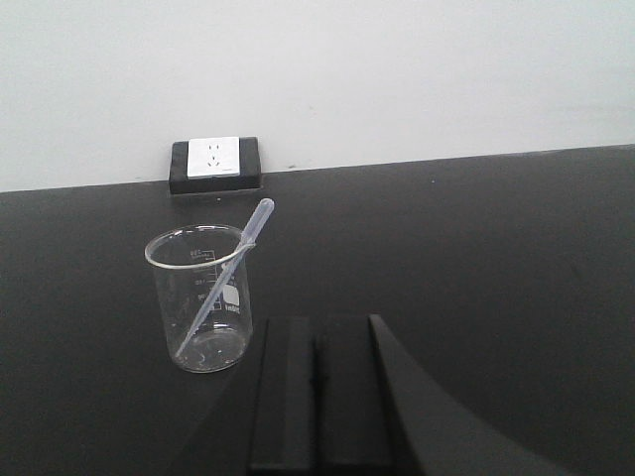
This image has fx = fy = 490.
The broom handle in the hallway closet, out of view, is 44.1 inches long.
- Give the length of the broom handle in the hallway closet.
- The broom handle is 44.1 inches long.
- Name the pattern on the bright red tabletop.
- The tabletop isn't bright red; it is black or very dark.
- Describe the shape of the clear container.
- It is roughly cylindrical, with a round, open top.
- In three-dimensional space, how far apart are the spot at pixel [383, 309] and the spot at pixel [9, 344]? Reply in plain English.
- The actual distance between the spot at pixel [383, 309] and the spot at pixel [9, 344] is close to 333 mm.
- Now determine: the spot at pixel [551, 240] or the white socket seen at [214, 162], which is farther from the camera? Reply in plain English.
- From the camera's viewpoint, the farther of the spot at pixel [551, 240] and the white socket seen at [214, 162] is the white socket seen at [214, 162].
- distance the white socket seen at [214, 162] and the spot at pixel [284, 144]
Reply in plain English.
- Going straight from the white socket seen at [214, 162] to the spot at pixel [284, 144] covers 133 mm.
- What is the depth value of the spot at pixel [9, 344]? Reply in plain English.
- Seen from the camera, the spot at pixel [9, 344] lies at a depth of 436 mm.
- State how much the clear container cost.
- Can't tell from the photo.
